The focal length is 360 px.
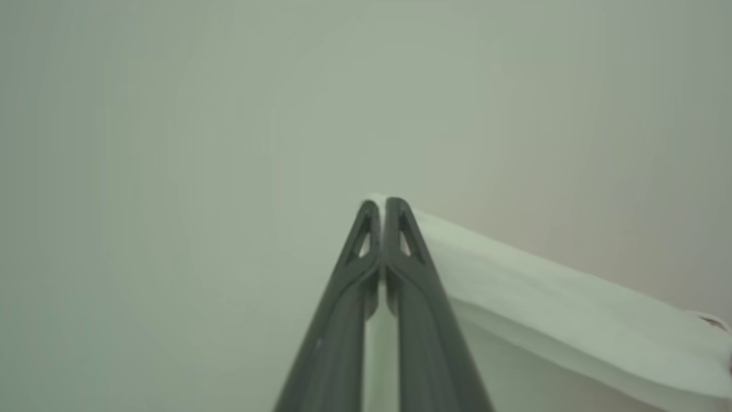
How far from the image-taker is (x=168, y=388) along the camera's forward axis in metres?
0.241

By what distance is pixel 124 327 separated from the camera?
236 millimetres

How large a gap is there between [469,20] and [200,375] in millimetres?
348

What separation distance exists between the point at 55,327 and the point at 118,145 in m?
0.123

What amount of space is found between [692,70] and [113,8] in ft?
1.683

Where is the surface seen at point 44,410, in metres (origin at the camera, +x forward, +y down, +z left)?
(0.225, 0.129, 0.202)

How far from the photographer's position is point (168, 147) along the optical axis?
26.1 centimetres

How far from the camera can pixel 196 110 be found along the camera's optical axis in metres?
0.276

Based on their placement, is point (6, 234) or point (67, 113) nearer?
point (6, 234)

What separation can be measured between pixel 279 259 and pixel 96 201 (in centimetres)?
12.4

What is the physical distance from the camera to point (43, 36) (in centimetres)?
26.1

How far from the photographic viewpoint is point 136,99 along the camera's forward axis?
0.856 ft

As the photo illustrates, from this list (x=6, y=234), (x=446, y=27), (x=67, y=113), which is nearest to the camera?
(x=6, y=234)

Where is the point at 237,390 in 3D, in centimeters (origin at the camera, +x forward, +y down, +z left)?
(25.0, 12.6, 8.7)

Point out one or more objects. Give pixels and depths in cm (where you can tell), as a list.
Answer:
- pale wall [125,103]: 25.9 cm
- white sleeve [569,318]

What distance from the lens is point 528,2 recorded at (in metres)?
0.315

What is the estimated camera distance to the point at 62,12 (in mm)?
262

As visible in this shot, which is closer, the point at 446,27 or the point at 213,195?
the point at 213,195
